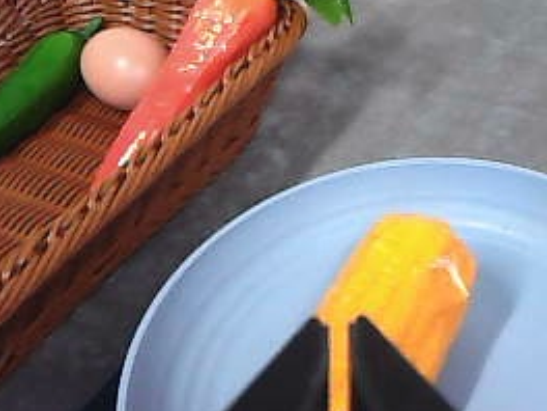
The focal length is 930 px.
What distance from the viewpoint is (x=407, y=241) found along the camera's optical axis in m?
0.325

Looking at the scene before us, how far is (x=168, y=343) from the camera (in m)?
0.352

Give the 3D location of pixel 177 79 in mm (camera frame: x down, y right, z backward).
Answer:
(-59, -45, -435)

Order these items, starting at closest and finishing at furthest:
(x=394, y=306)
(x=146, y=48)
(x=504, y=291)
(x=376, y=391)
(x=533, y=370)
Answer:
(x=376, y=391) → (x=394, y=306) → (x=533, y=370) → (x=504, y=291) → (x=146, y=48)

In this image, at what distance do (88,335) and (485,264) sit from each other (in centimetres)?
16.8

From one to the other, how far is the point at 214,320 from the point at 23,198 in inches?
5.95

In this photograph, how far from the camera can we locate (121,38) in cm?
49.6

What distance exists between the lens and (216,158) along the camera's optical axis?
1.489 feet

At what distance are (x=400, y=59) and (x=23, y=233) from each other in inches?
8.89

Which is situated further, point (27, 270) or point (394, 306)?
point (27, 270)

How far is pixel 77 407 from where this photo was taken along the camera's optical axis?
0.376 meters

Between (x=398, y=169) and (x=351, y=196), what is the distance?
0.023 m

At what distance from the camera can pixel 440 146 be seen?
454 millimetres

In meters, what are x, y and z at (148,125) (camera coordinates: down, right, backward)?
(-0.036, -0.056, -0.419)

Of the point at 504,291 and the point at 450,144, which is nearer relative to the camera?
the point at 504,291

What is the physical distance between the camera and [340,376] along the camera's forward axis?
0.294 metres

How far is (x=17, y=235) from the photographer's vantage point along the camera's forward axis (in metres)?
0.448

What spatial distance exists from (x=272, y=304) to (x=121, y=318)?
0.073 m

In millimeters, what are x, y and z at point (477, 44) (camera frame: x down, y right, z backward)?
(-91, 116, -521)

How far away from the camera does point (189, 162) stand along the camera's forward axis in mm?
427

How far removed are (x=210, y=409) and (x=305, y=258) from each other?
2.93 inches

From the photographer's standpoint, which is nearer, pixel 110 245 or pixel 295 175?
pixel 110 245

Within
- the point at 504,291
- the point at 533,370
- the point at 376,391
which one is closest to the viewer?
the point at 376,391
